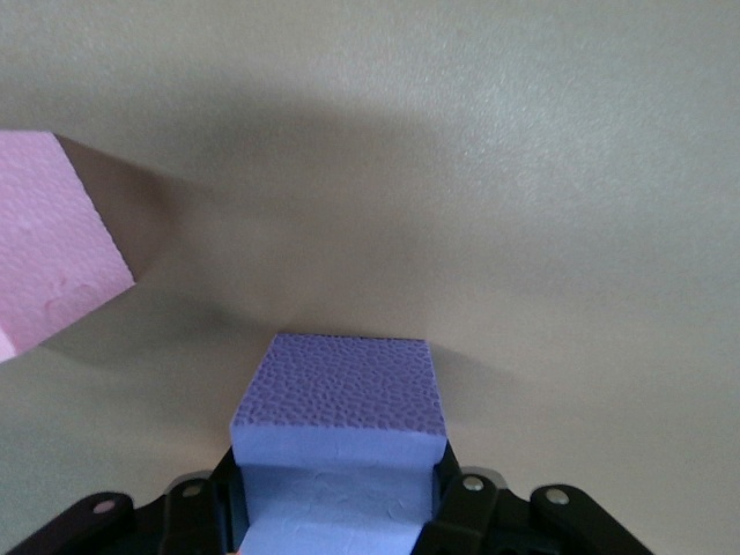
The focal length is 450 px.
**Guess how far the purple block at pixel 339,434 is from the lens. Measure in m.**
About 0.120 metres

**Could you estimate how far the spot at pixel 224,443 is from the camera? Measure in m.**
About 0.192 metres

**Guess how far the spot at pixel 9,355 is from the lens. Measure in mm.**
About 114 millimetres

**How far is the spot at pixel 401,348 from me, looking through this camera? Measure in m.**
About 0.167 metres

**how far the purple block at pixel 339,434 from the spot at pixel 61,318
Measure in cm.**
About 8.9 centimetres

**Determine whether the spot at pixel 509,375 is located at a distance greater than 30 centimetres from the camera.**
No

